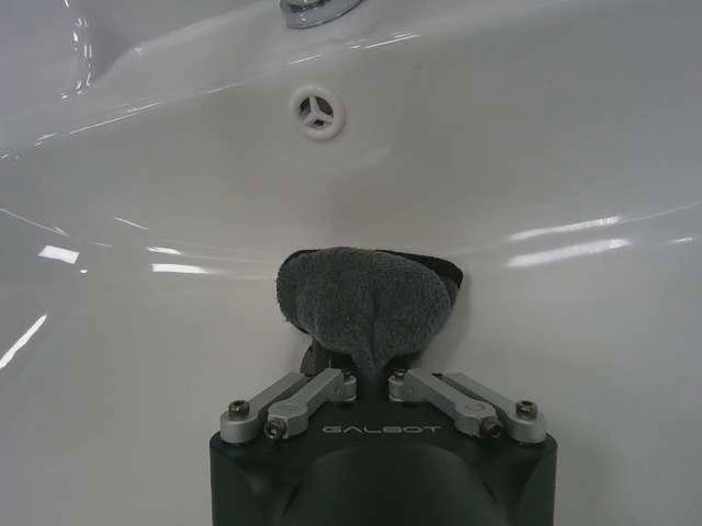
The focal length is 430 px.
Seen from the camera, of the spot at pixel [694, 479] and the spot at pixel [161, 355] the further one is the spot at pixel [161, 355].
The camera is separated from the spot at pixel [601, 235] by 200 millimeters.
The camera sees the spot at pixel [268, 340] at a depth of 252 millimeters.
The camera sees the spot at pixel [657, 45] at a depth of 158 millimeters.
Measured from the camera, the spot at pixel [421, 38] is 186 millimeters away.
